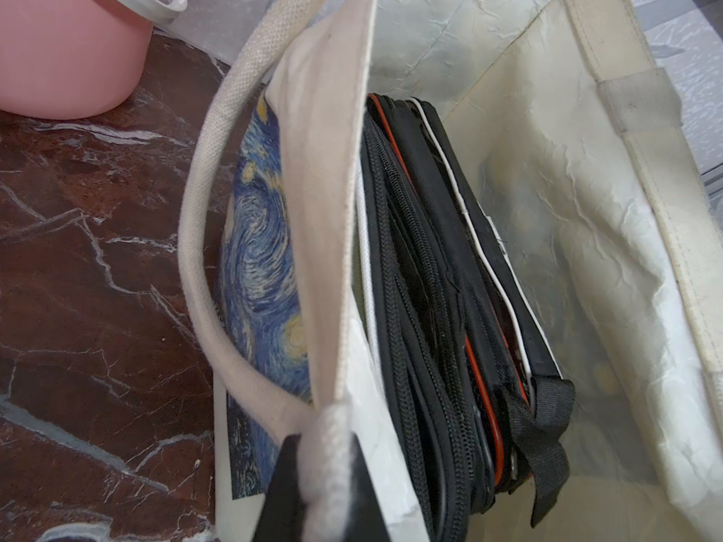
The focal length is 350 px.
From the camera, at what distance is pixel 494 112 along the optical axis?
289 mm

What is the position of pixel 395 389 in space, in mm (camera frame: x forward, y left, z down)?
(142, -12, 43)

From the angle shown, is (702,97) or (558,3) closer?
(558,3)

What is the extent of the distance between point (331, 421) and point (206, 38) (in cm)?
51.2

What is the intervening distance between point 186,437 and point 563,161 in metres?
0.30

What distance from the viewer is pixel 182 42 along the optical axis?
15.83 inches

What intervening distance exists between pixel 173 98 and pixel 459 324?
367 millimetres

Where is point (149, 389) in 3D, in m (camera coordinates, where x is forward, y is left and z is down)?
(0.228, 0.146, 0.076)

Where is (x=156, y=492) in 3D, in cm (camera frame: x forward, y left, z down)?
(20.8, 12.8, 12.8)

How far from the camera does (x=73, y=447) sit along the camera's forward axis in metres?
0.19

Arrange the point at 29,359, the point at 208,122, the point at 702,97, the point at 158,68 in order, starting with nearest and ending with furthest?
the point at 208,122
the point at 29,359
the point at 158,68
the point at 702,97

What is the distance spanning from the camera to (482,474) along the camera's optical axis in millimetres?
161

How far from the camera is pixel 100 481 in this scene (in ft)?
0.64

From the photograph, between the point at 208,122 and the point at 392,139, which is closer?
the point at 208,122

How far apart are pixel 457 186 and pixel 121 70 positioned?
0.29 m

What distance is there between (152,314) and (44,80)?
18.0 centimetres

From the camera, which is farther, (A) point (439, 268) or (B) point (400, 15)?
(B) point (400, 15)

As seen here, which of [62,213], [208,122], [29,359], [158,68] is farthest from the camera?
[158,68]

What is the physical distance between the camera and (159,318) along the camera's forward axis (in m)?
0.25

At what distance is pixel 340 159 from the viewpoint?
0.288 feet

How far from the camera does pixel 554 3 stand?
0.820 ft

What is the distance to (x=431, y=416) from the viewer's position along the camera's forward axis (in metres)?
0.15

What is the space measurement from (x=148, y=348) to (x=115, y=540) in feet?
0.34
